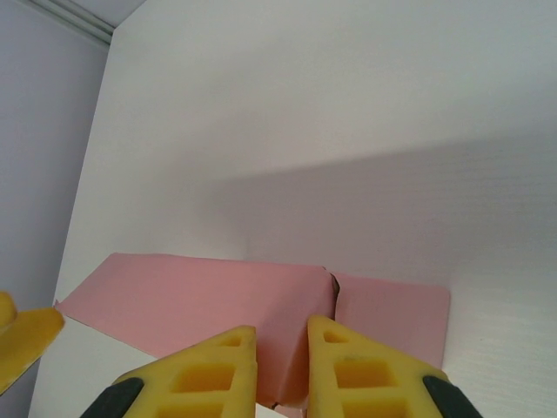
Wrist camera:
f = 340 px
(1) Depth check: which is nearer the camera, the point at column 469, row 396 or the point at column 200, row 229?
Solution: The point at column 469, row 396 is closer.
(2) Am I right that the point at column 402, row 272 is closer to the camera than the point at column 217, row 193, or not? Yes or no?
Solution: Yes.
(3) For the point at column 157, row 29 and the point at column 484, row 150, how much farther from the camera is the first?
Solution: Looks like 31.9 cm.
(4) the depth at the point at column 114, row 86?
Solution: I'd say 55.8 cm.
